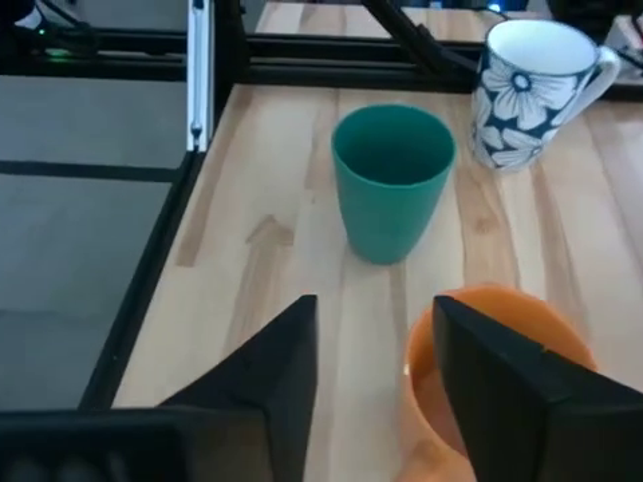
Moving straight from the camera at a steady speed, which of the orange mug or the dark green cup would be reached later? the dark green cup
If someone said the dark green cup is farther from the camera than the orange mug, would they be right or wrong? right
